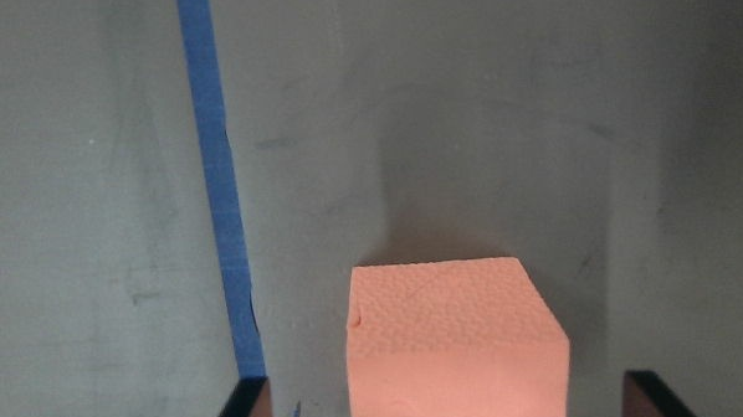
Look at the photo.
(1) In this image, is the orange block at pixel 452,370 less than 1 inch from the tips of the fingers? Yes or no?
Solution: yes
